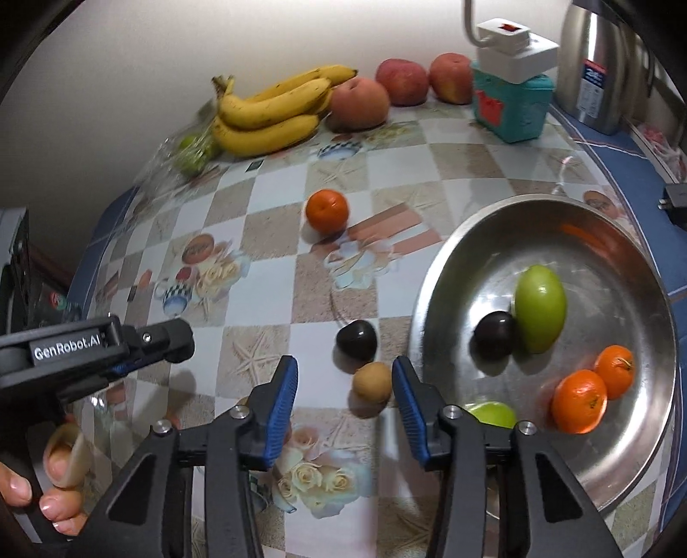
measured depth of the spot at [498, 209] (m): 0.153
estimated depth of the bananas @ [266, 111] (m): 0.261
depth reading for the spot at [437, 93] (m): 0.267
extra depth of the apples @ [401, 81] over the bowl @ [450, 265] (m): 0.095
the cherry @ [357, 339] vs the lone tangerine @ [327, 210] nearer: cherry
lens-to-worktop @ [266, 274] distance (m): 0.223
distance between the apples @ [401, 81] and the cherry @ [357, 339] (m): 0.320
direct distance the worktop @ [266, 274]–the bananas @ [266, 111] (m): 0.217
